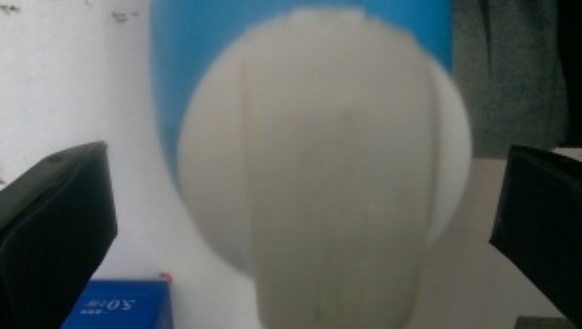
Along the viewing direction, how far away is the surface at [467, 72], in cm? 38.1 centimetres or so.
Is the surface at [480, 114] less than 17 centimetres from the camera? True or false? False
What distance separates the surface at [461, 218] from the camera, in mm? Somewhere near 1075 millimetres.
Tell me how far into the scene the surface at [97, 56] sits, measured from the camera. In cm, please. About 25.4 centimetres.
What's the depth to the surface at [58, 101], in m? Depth: 0.261 metres.
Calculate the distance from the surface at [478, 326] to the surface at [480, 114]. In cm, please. approx 101.3 centimetres
